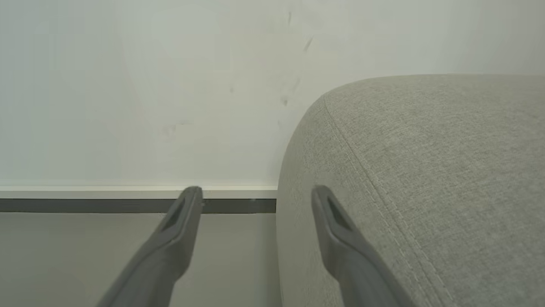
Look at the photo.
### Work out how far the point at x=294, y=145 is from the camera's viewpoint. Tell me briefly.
Seen from the camera, the point at x=294, y=145 lies at a depth of 31.6cm.

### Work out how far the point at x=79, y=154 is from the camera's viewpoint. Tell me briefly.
Seen from the camera, the point at x=79, y=154 lies at a depth of 50.3cm.

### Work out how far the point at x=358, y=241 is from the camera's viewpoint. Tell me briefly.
Seen from the camera, the point at x=358, y=241 lies at a depth of 8.2cm.

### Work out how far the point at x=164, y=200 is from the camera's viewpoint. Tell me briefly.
Seen from the camera, the point at x=164, y=200 lies at a depth of 55.8cm.

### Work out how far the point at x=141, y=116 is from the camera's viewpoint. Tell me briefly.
Seen from the camera, the point at x=141, y=116 lies at a depth of 47.6cm.

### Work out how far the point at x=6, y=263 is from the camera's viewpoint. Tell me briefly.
Seen from the camera, the point at x=6, y=263 lies at a depth of 43.6cm.

